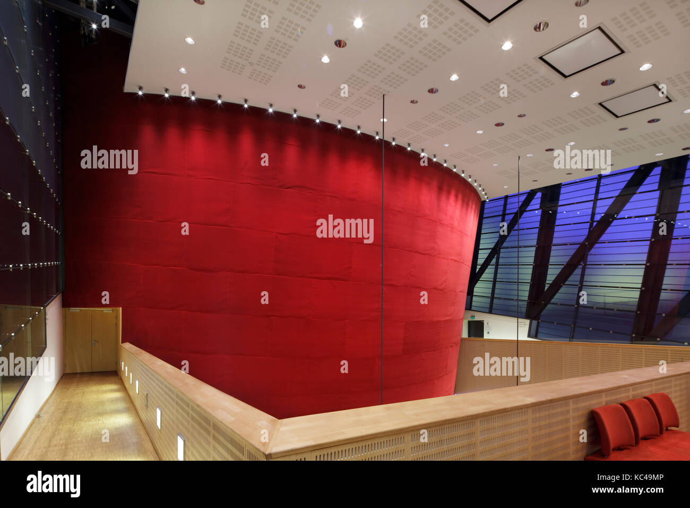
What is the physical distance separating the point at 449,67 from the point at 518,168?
5.59 meters

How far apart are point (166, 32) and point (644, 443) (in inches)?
318

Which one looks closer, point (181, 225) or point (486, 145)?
point (181, 225)

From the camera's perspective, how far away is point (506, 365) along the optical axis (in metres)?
13.2

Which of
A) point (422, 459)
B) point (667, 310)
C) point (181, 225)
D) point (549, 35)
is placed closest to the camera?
point (422, 459)

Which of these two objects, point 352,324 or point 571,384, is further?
point 352,324

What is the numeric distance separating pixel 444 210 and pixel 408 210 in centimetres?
164

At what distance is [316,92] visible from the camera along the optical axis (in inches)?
270

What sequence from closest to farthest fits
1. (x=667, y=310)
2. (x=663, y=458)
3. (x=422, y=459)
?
(x=422, y=459), (x=663, y=458), (x=667, y=310)

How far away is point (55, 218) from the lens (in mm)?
6258

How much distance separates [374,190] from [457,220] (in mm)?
3588

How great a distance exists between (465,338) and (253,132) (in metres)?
10.5

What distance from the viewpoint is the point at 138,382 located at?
500 centimetres

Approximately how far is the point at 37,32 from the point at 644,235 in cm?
1483

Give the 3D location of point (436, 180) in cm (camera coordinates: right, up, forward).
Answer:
(252, 203, 1008)

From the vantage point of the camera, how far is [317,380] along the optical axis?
7953 millimetres

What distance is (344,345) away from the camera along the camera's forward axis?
8.23 m

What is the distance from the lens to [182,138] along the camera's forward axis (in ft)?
23.8

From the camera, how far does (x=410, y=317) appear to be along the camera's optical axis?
9352 millimetres

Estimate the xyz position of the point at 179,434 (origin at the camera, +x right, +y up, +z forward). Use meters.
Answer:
(-1.31, -1.43, 2.88)

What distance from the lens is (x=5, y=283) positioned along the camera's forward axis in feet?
10.5

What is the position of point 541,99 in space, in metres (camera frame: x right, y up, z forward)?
(3.62, 2.86, 6.73)

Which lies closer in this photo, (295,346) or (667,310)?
(295,346)
